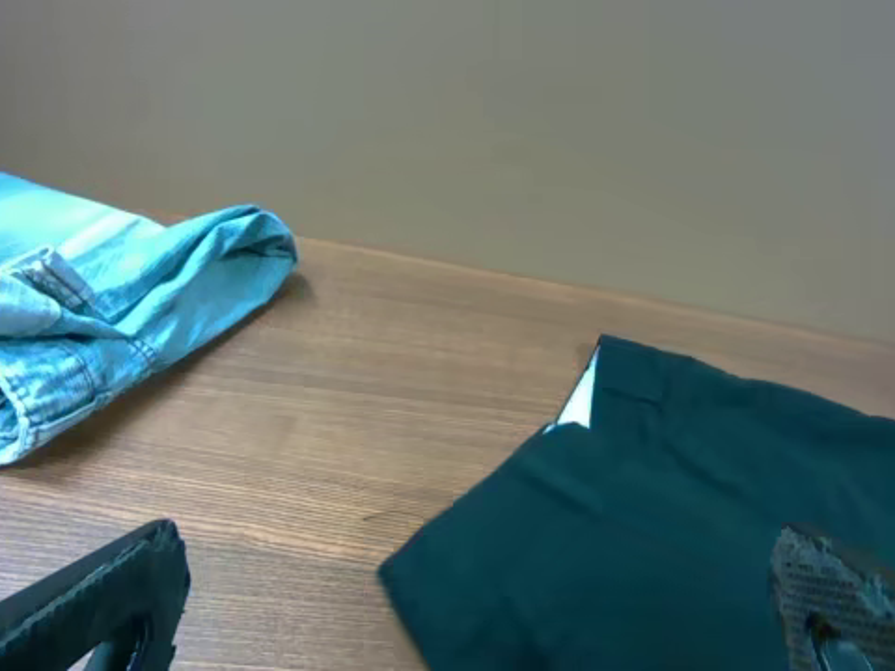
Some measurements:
How far in front of the end effector tip, along its axis, is the cloth at pixel (55, 297)? 21.5 cm.
The gripper must shift which way to line up with the cloth at pixel (55, 297), left or right? Left.
